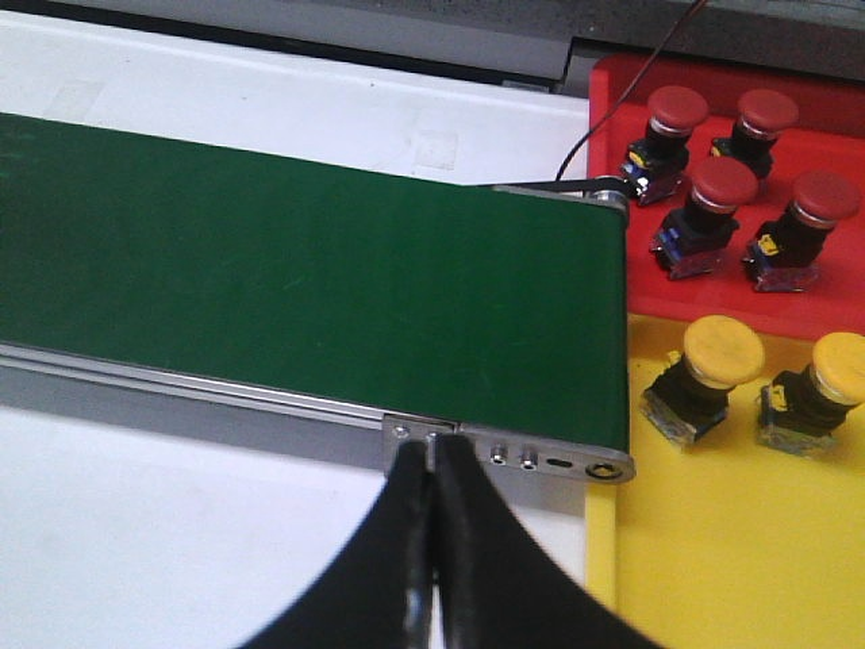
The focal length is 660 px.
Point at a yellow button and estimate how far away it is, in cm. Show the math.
Position in the image: (725, 354)
Edge pixels: (710, 316), (736, 384)
Apparent span = sqrt((736 - 710)^2 + (384 - 316)^2) = 73 px
Physical span: about 3.6 cm
Distance from the camera = focal length * physical span / apparent span = 660 * 3.6 / 73 = 32.5 cm
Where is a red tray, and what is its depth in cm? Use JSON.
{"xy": [827, 138], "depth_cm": 52.5}
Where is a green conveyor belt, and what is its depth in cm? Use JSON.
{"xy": [383, 291], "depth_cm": 33.6}
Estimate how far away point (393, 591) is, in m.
0.070
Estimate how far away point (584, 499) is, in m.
0.346
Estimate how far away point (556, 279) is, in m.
0.346
